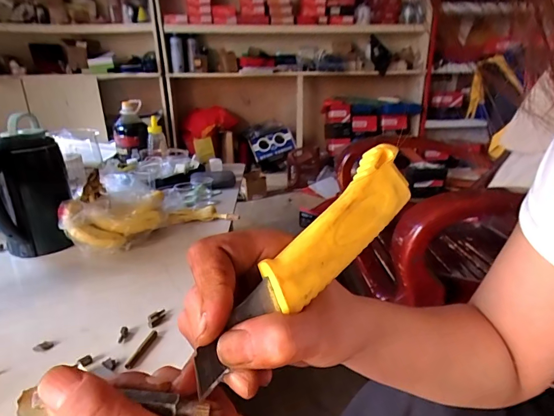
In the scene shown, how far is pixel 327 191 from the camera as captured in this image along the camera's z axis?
1857 millimetres

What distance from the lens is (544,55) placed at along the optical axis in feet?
5.42

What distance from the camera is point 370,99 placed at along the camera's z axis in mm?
2534

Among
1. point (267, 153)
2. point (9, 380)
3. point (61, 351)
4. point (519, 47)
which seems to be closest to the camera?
point (9, 380)

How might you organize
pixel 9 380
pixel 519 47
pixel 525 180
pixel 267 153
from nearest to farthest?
pixel 9 380
pixel 525 180
pixel 519 47
pixel 267 153

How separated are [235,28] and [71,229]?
1833 millimetres

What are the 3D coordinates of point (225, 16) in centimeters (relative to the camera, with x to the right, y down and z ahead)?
(-29.4, -110.3, 208.6)

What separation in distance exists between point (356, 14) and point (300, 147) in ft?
2.96

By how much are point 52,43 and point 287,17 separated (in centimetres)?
145.1

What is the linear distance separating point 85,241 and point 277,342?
0.70 m

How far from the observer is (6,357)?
0.49 metres

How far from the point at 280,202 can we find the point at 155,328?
1744 millimetres

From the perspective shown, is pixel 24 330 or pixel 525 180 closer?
pixel 24 330

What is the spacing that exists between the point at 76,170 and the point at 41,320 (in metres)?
0.57

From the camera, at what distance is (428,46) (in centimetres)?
249.0

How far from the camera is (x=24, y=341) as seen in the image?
1.708ft

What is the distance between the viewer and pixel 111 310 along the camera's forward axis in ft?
1.94

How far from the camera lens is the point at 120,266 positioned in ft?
2.44

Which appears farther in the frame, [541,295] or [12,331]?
[12,331]

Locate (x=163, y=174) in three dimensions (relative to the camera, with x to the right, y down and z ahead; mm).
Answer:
(-367, -108, 1170)

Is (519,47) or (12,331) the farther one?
(519,47)

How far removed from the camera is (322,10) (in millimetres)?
2209

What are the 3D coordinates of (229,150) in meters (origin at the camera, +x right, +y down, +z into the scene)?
(-0.345, -0.419, 2.631)
